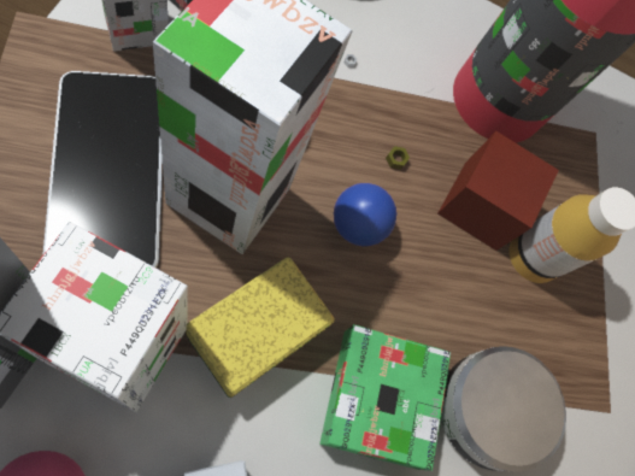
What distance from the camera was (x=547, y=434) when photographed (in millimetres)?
434

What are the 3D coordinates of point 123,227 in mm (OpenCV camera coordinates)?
(-139, -8, 449)

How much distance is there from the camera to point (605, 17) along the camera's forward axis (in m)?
0.392

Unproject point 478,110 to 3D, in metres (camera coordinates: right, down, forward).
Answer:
(0.135, -0.107, 0.523)

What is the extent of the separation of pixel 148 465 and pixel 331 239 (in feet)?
0.678

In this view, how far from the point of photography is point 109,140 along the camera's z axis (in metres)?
0.467

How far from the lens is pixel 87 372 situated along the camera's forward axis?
0.304m

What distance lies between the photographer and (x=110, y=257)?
1.063ft

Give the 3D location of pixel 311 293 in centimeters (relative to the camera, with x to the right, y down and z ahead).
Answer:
(-0.4, 3.8, 43.0)

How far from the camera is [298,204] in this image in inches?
19.30

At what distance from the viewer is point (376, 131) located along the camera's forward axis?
52.5 cm

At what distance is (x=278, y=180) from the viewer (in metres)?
0.397

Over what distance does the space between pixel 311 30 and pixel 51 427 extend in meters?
0.300

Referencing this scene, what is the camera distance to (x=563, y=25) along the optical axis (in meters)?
0.412
